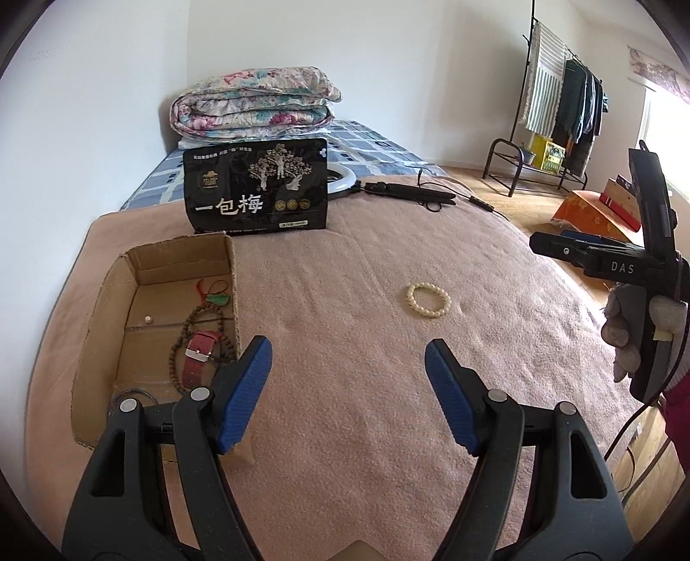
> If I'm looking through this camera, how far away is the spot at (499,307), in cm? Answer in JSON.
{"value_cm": 33.5}
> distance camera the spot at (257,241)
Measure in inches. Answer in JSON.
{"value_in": 16.1}
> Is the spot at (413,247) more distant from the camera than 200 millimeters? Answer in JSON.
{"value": true}
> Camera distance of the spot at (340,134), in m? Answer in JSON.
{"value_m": 1.125}
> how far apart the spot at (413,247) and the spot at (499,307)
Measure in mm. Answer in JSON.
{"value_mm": 171}
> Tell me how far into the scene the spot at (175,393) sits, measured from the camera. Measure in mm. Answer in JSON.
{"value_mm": 202}
